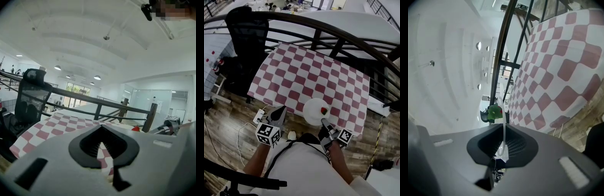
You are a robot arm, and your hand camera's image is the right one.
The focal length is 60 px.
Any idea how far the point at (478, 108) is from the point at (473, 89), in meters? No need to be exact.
about 2.02 m
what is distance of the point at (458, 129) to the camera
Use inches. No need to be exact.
about 122 in
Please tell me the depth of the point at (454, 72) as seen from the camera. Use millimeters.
about 2775 mm
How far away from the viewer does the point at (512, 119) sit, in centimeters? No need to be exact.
about 69 cm
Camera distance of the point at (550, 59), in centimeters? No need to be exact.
about 23 cm
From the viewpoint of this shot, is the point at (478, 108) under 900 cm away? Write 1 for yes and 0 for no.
1
